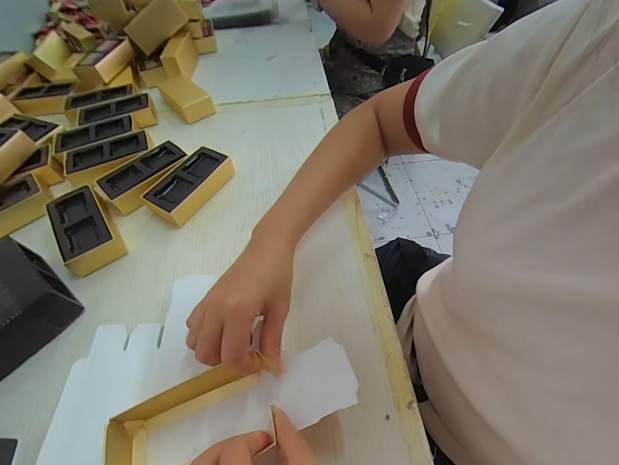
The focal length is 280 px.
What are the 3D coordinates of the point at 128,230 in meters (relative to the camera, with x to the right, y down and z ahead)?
(-0.236, -0.002, 0.361)

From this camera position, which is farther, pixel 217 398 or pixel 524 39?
pixel 217 398

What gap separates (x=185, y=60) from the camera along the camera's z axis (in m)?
0.66

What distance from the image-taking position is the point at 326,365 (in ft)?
0.76

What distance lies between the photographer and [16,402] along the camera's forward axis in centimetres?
25.9

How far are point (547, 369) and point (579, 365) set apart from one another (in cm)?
1.7

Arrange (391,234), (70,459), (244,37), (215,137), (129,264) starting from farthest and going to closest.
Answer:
(391,234) → (244,37) → (215,137) → (129,264) → (70,459)

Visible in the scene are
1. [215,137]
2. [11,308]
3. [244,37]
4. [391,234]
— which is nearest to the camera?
[11,308]

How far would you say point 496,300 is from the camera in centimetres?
20.8

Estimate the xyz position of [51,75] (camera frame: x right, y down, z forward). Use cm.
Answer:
(-54.1, -32.9, 58.0)

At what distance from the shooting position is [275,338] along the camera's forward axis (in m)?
0.23

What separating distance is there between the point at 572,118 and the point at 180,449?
14.03 inches

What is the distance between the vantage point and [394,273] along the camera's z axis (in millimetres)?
486

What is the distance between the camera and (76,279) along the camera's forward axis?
0.32 meters

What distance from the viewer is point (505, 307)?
199 mm

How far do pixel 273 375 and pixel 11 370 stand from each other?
0.840ft

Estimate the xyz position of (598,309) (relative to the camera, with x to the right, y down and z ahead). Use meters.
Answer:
(0.157, 0.042, 0.150)

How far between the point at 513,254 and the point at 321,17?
2.380ft

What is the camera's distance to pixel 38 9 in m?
0.71

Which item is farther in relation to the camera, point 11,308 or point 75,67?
point 75,67

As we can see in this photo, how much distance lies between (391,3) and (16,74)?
797 mm

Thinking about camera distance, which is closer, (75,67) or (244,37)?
(75,67)

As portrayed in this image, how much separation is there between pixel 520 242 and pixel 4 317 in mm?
426
